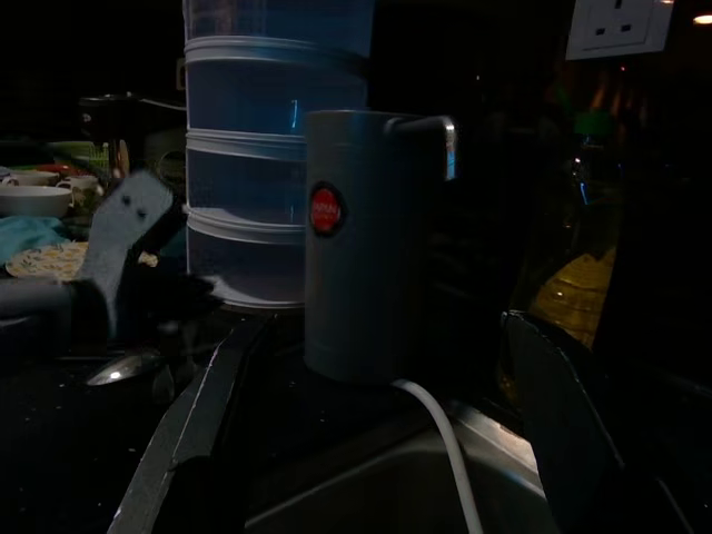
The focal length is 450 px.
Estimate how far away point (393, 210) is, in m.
0.37
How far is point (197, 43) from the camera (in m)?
0.50
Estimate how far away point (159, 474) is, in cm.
6.3
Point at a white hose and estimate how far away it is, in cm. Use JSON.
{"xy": [408, 386], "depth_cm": 41.0}
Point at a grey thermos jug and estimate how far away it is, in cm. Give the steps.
Location: (376, 166)
Endpoints: (378, 383), (380, 113)
Size in the image = √((380 − 378)² + (383 − 113)²) = 270 px
Actual size ≈ 23.3 cm
Depth = focal length × actual size / size in the image = 450 × 23.3 / 270 = 38.8 cm
